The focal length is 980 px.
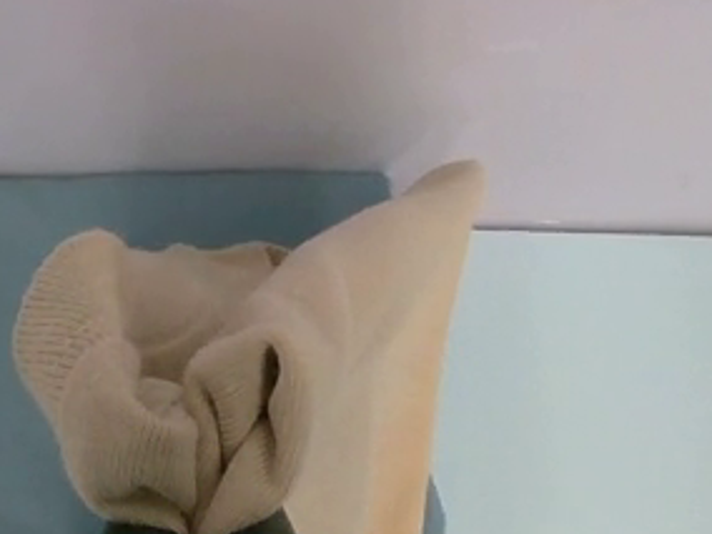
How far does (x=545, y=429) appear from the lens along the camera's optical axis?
0.407 m

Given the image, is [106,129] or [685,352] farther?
[685,352]

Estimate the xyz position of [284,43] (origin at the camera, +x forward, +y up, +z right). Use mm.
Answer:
(305, 67, -23)

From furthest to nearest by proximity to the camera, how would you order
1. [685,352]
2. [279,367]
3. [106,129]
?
[685,352] → [106,129] → [279,367]

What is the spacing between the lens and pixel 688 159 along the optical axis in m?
0.376

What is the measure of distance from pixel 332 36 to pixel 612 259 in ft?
0.614

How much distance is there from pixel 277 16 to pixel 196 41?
0.028 metres

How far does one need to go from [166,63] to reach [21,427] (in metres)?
0.148

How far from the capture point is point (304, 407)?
0.120 m

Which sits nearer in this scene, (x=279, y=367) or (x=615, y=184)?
(x=279, y=367)

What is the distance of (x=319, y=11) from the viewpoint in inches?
11.43

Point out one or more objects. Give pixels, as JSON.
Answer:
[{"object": "bunched tan cloth t-shirt", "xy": [339, 367]}]

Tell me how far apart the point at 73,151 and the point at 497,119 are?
15.6cm

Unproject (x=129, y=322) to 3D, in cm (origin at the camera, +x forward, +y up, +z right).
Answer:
(13.1, -0.7, -3.1)

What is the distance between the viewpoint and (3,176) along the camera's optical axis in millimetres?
392

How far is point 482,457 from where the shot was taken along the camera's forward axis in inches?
15.83

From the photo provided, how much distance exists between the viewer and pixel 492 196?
409 mm

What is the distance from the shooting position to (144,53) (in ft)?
1.017
